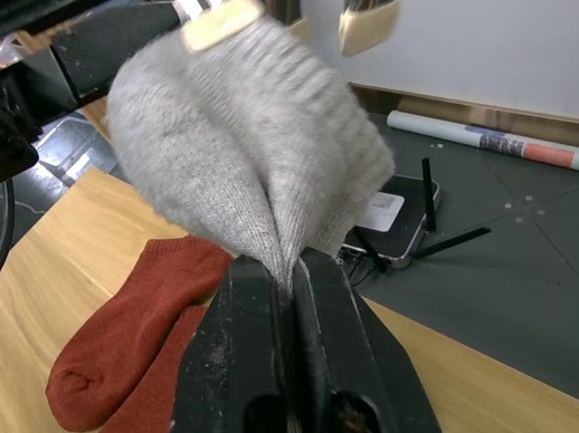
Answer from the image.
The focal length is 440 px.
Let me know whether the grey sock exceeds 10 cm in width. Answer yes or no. no
